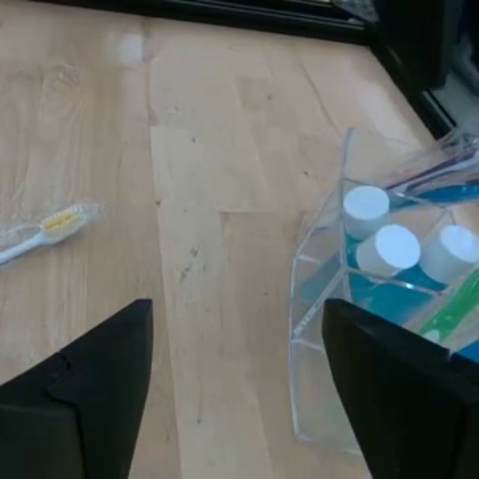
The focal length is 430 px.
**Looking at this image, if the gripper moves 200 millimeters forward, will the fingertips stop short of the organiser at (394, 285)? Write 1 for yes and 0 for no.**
0

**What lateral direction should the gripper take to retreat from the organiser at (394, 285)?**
left

